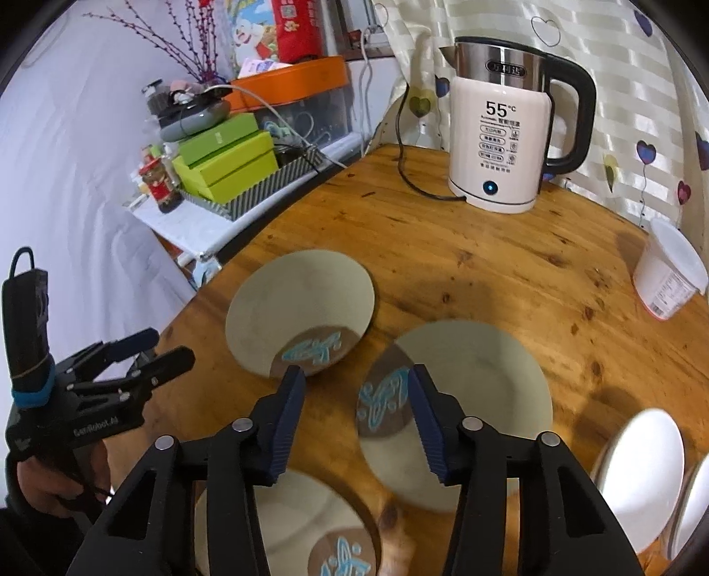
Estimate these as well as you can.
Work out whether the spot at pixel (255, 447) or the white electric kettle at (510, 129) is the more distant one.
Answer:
The farther one is the white electric kettle at (510, 129).
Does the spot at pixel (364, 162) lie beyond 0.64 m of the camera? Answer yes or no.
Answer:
no
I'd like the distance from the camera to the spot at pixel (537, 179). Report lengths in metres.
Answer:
0.288 m, roughly.
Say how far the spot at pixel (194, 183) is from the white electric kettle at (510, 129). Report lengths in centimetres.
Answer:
That's roughly 52.8 cm.
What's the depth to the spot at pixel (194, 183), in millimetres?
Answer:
Roughly 426 mm from the viewpoint.
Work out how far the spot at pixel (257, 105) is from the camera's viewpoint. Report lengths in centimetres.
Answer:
Close to 44.2 cm.
